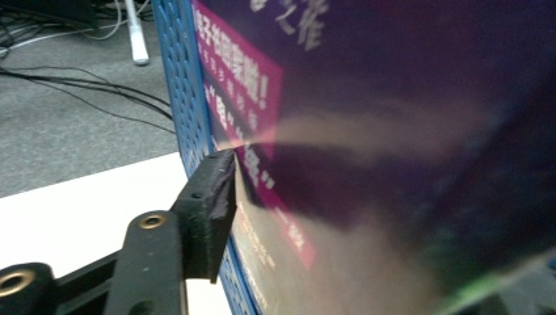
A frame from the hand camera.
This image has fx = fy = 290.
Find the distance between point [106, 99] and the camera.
About 1.21 meters.

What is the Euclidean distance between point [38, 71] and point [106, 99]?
About 0.37 meters.

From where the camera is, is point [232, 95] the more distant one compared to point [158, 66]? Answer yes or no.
No.

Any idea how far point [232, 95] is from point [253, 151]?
About 0.03 meters.

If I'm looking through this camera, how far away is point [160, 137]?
About 1.11 meters.

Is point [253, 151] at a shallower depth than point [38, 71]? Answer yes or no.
Yes.

